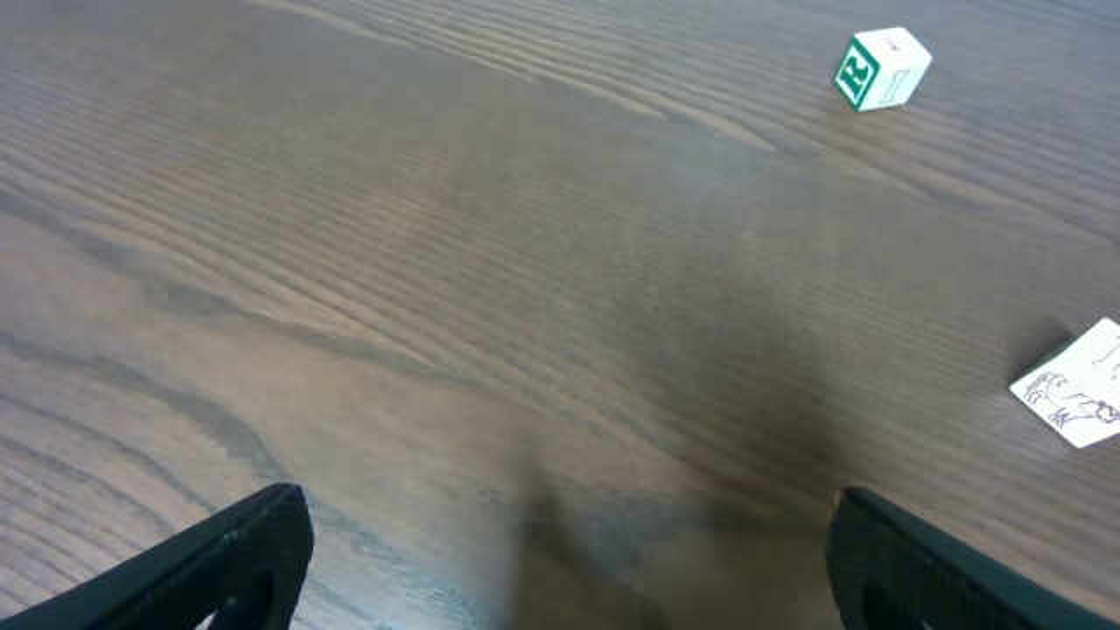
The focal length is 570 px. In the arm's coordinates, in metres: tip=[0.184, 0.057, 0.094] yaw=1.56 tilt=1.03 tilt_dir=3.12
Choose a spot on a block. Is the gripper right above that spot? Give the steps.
Block: pixel (1068, 387)
Spot straight below the gripper: (555, 595)
Error right in the image ≈ 0.184 m
Error up in the image ≈ 0.066 m
Image right, in the arm's axes = (cos(yaw), sin(yaw)) = (cos(1.56), sin(1.56)) = (0.011, 1.000)
Image up, in the arm's axes = (-sin(yaw), cos(yaw)) = (-1.000, 0.011)
Move = error right × image right + error up × image up = 0.184 × (0.011, 1.000) + 0.066 × (-1.000, 0.011) = (-0.064, 0.185) m
New position = tip + move = (0.184, 0.057) + (-0.064, 0.185) = (0.120, 0.242) m
Length of the move = √((-0.064)² + 0.185²) = 0.196 m
Lined up (within 0.02 m)? 0.196 ≥ 0.02, so no
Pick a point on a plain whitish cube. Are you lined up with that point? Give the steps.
Plain whitish cube: pixel (884, 63)
Spot straight below the gripper: (555, 595)
Error right in the image ≈ 0.165 m
Error up in the image ≈ 0.244 m
Image right, in the arm's axes = (cos(yaw), sin(yaw)) = (cos(1.56), sin(1.56)) = (0.011, 1.000)
Image up, in the arm's axes = (-sin(yaw), cos(yaw)) = (-1.000, 0.011)
Move = error right × image right + error up × image up = 0.165 × (0.011, 1.000) + 0.244 × (-1.000, 0.011) = (-0.242, 0.168) m
New position = tip + move = (0.184, 0.057) + (-0.242, 0.168) = (-0.058, 0.225) m
Length of the move = √((-0.242)² + 0.168²) = 0.295 m
Lined up (within 0.02 m)? 0.295 ≥ 0.02, so no
